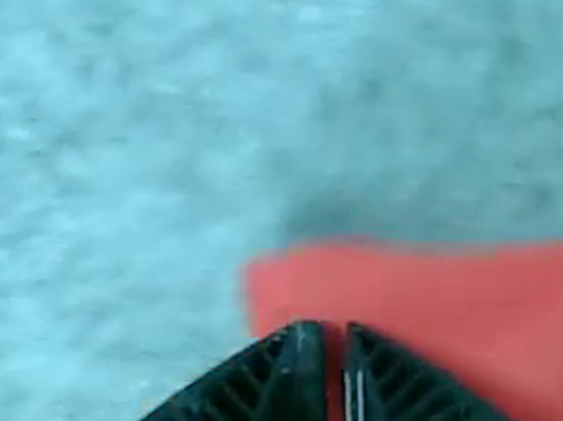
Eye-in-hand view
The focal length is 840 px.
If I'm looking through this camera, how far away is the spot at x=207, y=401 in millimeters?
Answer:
109 mm
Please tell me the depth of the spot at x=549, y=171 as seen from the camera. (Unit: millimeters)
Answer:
145 mm
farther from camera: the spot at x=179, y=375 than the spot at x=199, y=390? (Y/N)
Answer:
Y
